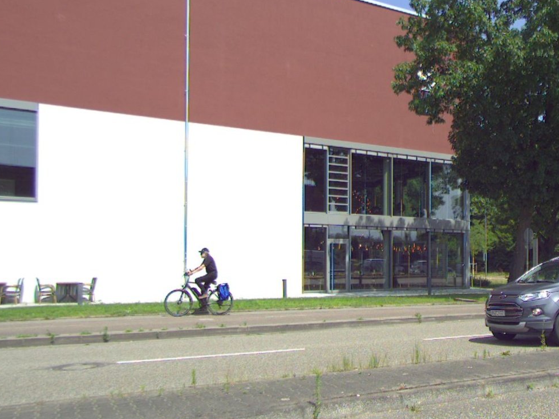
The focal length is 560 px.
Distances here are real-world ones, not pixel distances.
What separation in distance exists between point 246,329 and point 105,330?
9.72ft

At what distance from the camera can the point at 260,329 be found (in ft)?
43.9

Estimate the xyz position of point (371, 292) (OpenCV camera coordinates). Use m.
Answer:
(3.85, 3.30, 23.12)

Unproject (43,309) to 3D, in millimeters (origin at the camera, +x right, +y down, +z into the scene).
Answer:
(-5795, 2458, 15252)

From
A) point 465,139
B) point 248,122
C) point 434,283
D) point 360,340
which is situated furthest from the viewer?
point 434,283

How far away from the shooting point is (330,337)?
11.2 m

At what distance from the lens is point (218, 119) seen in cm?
2578

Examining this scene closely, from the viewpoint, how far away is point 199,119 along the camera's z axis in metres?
25.5

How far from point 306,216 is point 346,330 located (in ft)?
48.0

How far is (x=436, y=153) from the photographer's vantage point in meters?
29.8

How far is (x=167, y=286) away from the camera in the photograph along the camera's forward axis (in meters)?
24.5

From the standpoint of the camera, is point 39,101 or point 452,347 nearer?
point 452,347

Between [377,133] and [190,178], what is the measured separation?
974 cm

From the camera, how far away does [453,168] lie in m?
24.3

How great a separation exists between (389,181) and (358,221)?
2.74 m

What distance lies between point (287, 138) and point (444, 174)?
16.3 meters

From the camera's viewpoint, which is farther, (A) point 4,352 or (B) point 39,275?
(B) point 39,275

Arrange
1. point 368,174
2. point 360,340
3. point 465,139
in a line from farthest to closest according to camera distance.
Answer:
1. point 368,174
2. point 465,139
3. point 360,340

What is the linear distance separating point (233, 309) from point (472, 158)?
1330 cm

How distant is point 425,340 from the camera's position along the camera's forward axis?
9868mm

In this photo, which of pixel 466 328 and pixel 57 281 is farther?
pixel 57 281

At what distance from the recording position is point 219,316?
1474cm

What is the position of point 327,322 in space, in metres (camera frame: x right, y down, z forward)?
(1.25, 2.80, 14.41)
